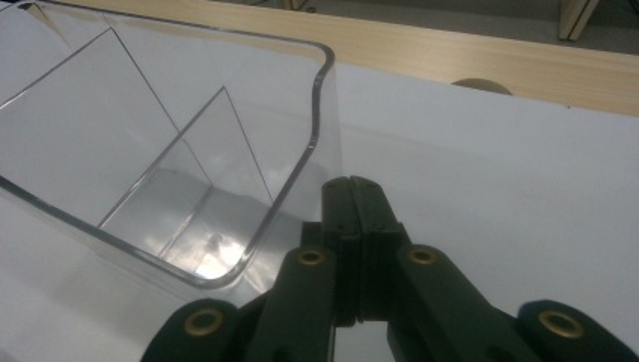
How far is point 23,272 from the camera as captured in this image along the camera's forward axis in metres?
0.172

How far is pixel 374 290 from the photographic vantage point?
0.249ft

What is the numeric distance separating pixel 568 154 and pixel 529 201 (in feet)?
0.139

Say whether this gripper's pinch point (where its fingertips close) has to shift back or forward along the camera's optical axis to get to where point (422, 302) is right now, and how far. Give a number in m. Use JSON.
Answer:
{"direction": "back", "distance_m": 0.055}

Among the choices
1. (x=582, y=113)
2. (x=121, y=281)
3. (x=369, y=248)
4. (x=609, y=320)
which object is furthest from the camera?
(x=582, y=113)

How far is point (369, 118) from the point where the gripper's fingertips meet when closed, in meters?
0.112

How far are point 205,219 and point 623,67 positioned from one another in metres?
0.320

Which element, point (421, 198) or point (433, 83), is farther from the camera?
point (433, 83)

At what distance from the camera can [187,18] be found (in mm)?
358

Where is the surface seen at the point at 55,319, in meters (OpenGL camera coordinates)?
(-0.126, -0.066, -0.155)

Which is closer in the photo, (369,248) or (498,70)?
(369,248)

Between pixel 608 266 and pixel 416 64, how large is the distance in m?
0.194

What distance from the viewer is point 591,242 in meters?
0.149

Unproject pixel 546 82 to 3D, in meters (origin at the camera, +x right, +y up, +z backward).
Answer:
(0.172, 0.075, -0.246)

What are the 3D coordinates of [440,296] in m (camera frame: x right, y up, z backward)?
(0.021, -0.020, -0.057)

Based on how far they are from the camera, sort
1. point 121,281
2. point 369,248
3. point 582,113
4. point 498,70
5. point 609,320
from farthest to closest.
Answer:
point 498,70 → point 582,113 → point 121,281 → point 609,320 → point 369,248

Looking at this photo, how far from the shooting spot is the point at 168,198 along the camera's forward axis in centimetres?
18.8

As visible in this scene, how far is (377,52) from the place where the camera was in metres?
0.288

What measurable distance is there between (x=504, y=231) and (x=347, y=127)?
10.5 centimetres

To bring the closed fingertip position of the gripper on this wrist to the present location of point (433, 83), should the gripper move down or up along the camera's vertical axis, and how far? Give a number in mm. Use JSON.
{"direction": "up", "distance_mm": 74}

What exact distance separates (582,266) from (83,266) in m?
0.241

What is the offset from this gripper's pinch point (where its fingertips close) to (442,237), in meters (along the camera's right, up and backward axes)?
(0.051, -0.021, -0.046)

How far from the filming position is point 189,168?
0.638 ft

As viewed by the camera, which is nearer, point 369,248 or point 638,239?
point 369,248

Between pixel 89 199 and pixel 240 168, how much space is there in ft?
0.304

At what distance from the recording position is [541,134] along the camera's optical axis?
189 mm

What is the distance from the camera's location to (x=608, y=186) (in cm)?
16.5
